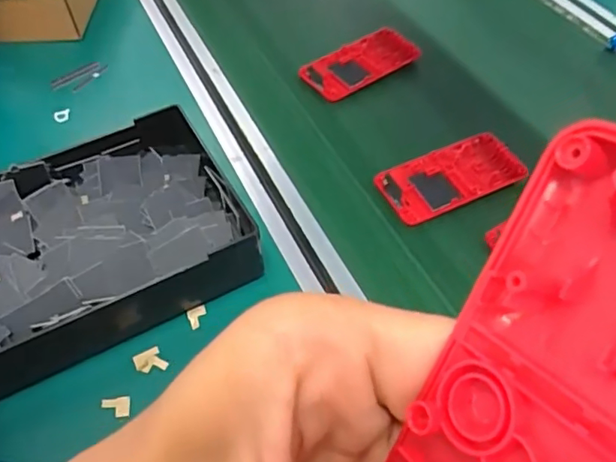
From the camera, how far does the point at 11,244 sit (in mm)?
398

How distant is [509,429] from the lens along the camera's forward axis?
0.098 metres

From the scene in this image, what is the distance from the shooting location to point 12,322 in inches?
14.38

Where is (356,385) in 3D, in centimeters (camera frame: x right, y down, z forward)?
(1.0, 3.1, 11.2)

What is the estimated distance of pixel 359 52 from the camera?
0.611m

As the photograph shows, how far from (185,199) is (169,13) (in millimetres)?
353

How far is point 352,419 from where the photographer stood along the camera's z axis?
4.52 inches

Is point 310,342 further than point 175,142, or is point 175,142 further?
point 175,142

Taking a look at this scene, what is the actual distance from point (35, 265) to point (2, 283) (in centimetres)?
2.3

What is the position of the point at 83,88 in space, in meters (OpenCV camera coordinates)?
(-0.229, -0.146, 0.573)

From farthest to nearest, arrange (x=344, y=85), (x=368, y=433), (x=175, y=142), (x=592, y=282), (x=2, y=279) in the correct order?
(x=344, y=85) → (x=175, y=142) → (x=2, y=279) → (x=368, y=433) → (x=592, y=282)

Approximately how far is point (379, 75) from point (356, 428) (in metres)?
0.519

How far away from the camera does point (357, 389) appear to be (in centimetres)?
11.3

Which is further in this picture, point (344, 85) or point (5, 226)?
point (344, 85)

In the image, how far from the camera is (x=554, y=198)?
0.337ft

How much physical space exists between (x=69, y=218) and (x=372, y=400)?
1.128 ft

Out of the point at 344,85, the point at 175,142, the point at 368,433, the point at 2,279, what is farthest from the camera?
the point at 344,85

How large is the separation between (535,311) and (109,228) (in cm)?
34.7

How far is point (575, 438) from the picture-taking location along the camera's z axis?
0.297ft

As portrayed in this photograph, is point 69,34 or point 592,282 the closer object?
point 592,282

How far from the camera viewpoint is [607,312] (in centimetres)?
9.5

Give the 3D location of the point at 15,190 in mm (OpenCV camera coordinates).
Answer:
(-227, -31, 436)

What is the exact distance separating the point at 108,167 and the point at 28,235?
7.5 cm
